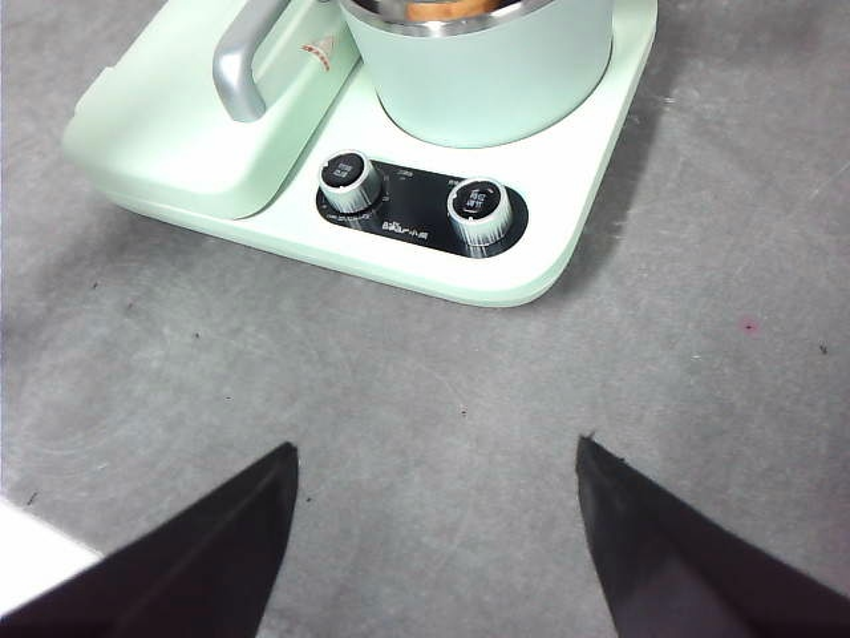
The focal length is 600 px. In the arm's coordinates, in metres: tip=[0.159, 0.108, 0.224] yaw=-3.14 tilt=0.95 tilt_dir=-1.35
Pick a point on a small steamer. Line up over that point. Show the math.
Small steamer: pixel (478, 73)
Spot straight below the gripper: (556, 589)
Gap right in the picture ≈ -0.005 m
Gap up in the picture ≈ 0.233 m
Picture right, in the arm's axes = (cos(yaw), sin(yaw)) = (cos(-3.14), sin(-3.14)) = (-1.000, -0.002)
Picture up, in the arm's axes = (-sin(yaw), cos(yaw)) = (0.002, -1.000)
Move = gap right × picture right + gap up × picture up = -0.005 × (-1.000, -0.002) + 0.233 × (0.002, -1.000) = (0.005, -0.233) m
Goal = tip + move = (0.159, 0.108) + (0.005, -0.233) = (0.164, -0.125) m
Distance to move = √(0.005² + (-0.233)²) = 0.233 m
Already lined up (within 0.02 m)? 0.233 ≥ 0.02, so no
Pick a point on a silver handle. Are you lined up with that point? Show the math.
Silver handle: pixel (246, 60)
Spot straight below the gripper: (556, 589)
Gap right in the picture ≈ -0.137 m
Gap up in the picture ≈ 0.268 m
Picture right, in the arm's axes = (cos(yaw), sin(yaw)) = (cos(-3.14), sin(-3.14)) = (-1.000, -0.002)
Picture up, in the arm's axes = (-sin(yaw), cos(yaw)) = (0.002, -1.000)
Move = gap right × picture right + gap up × picture up = -0.137 × (-1.000, -0.002) + 0.268 × (0.002, -1.000) = (0.138, -0.268) m
Goal = tip + move = (0.159, 0.108) + (0.138, -0.268) = (0.297, -0.160) m
Distance to move = √(0.138² + (-0.268)²) = 0.301 m
Lined up (within 0.02 m)? 0.301 ≥ 0.02, so no
